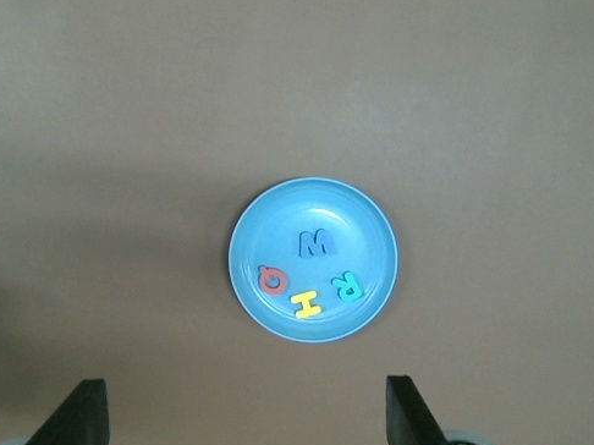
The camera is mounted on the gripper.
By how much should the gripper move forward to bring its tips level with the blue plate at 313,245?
around 0.402 m

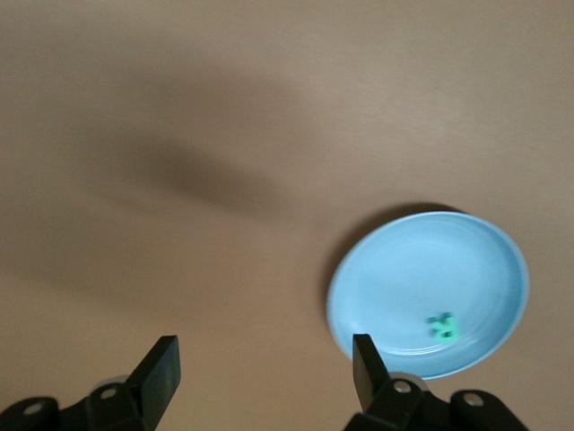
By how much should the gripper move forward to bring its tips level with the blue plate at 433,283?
around 0.193 m

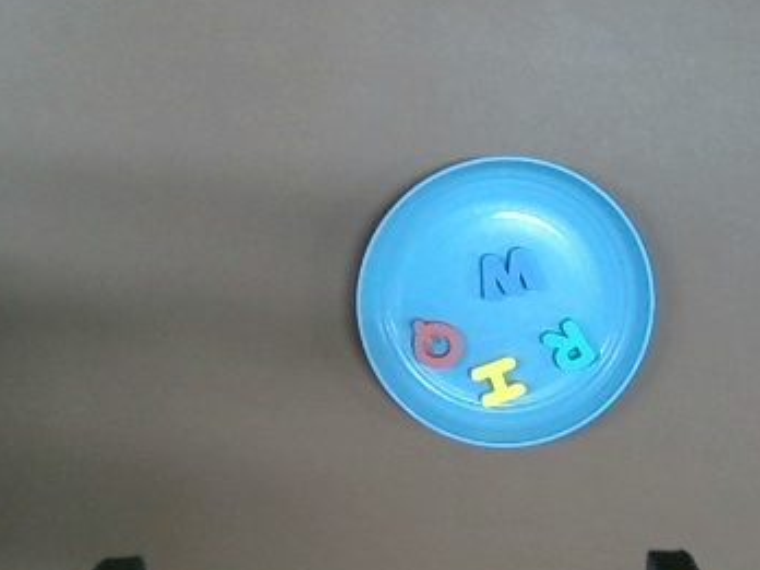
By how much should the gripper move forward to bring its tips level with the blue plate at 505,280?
around 0.412 m

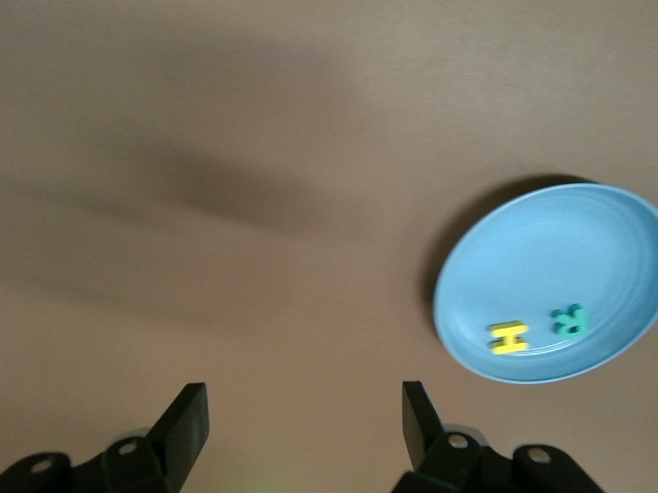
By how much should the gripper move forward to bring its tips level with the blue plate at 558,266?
around 0.179 m

